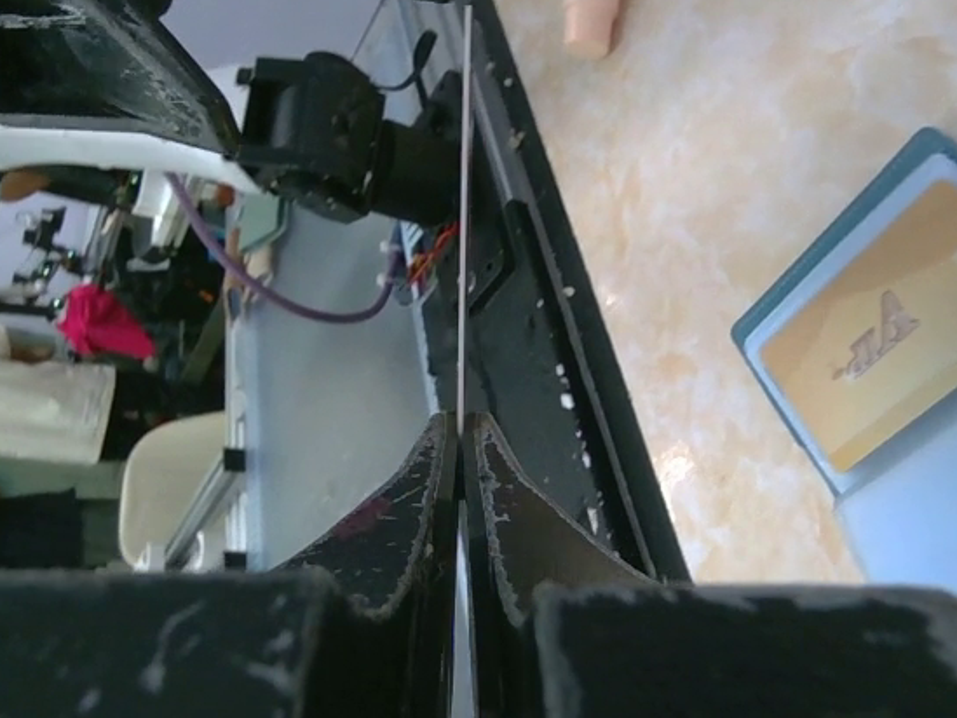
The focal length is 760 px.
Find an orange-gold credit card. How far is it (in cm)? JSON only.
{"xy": [936, 300], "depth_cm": 23.0}
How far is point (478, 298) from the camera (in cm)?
47.4
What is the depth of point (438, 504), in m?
0.096
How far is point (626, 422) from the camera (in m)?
0.359
